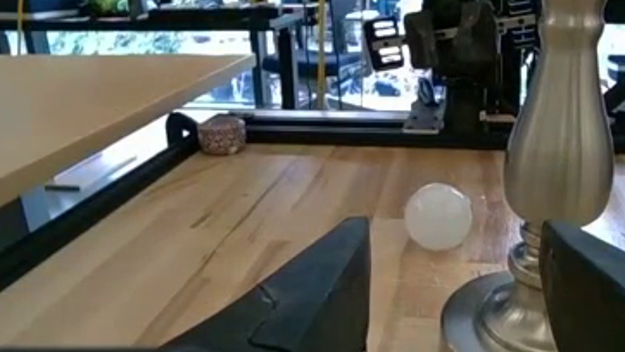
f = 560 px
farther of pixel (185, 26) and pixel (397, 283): Pixel (185, 26)
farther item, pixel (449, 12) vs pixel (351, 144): Pixel (351, 144)
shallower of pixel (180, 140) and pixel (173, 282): Pixel (173, 282)
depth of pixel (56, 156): 59.5 centimetres
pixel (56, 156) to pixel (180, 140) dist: 21.9 centimetres
